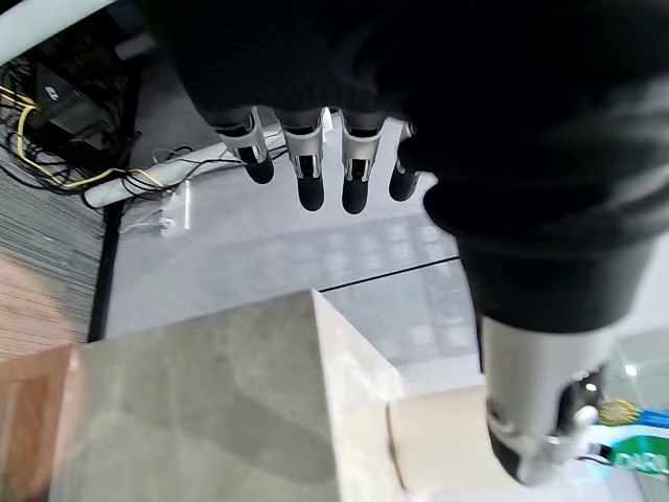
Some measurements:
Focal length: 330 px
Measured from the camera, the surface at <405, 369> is 57.6 centimeters away.
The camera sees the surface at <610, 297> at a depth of 6.4 centimeters.
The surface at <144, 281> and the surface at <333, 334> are 72.4 centimeters apart.
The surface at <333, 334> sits 20.4 centimeters from the camera.
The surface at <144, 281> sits 77.0 centimeters from the camera.
